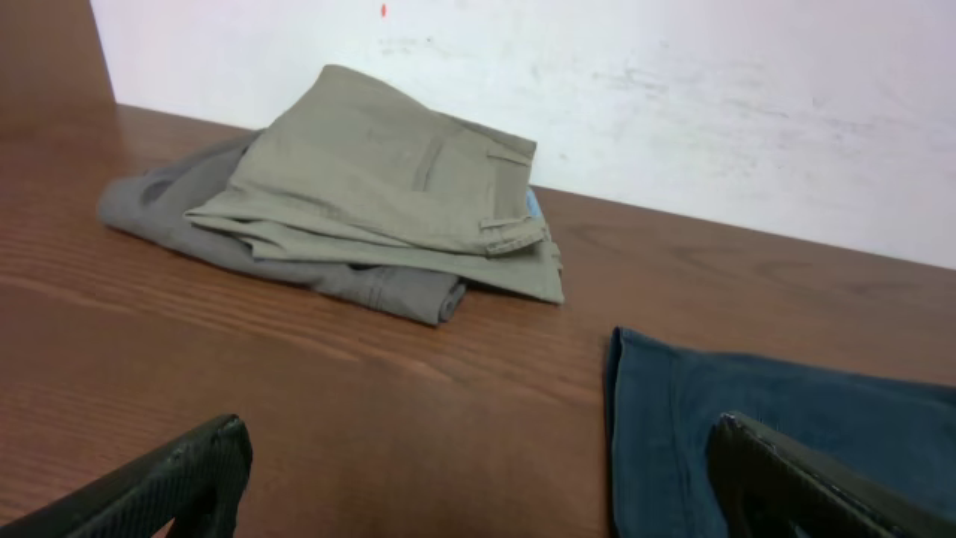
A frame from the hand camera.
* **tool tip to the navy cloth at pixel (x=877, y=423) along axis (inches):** 7.3
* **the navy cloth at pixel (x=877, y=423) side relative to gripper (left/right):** right
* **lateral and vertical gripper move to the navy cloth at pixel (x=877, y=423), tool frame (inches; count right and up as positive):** (11.0, -6.8)
